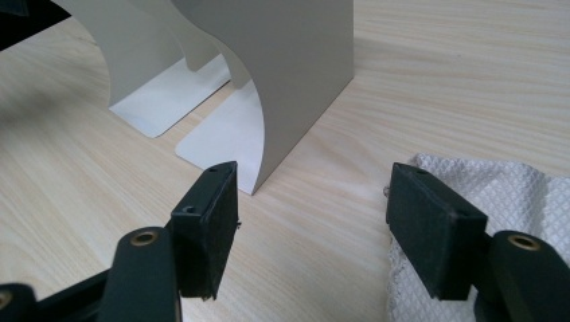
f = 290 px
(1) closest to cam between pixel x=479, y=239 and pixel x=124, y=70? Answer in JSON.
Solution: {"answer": "pixel x=479, y=239"}
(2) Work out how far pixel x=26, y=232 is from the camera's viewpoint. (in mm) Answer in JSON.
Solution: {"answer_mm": 202}
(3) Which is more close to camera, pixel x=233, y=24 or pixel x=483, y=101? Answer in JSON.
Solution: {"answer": "pixel x=233, y=24"}
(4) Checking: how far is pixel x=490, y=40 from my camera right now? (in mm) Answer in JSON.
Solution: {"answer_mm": 244}
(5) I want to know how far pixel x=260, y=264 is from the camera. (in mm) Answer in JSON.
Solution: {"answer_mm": 156}
